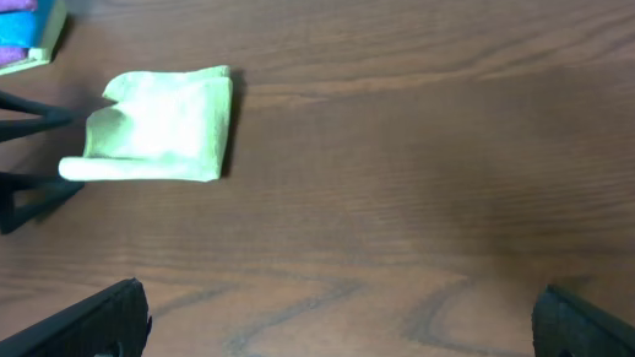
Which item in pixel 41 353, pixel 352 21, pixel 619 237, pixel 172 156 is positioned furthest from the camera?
pixel 352 21

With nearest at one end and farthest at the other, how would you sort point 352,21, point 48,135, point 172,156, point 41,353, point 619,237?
point 41,353
point 619,237
point 172,156
point 352,21
point 48,135

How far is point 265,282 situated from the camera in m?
0.33

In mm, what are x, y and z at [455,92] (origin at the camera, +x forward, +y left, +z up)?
(354, -125, 78)

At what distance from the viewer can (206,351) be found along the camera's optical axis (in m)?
0.31

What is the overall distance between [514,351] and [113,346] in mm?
253

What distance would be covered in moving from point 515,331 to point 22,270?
1.459 feet

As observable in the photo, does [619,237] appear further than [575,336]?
Yes

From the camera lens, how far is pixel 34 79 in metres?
0.55

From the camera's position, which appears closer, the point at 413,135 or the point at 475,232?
the point at 475,232

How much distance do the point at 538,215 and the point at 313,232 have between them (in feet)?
0.57

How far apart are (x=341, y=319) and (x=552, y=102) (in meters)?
0.25

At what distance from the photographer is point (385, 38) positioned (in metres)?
0.41

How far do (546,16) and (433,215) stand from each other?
229 millimetres

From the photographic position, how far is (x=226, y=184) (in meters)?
0.38

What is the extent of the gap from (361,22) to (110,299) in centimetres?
40.5

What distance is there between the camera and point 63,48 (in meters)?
0.56

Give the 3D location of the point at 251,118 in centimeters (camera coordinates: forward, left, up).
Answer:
(40.8, 6.6, 6.2)

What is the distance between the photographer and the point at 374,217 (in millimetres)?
323

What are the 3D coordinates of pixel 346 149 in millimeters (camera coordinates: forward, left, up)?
(360, -26, 27)

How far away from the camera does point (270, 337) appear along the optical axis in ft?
1.00

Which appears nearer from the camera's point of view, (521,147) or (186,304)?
(521,147)

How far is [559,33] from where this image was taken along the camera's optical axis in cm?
35.1
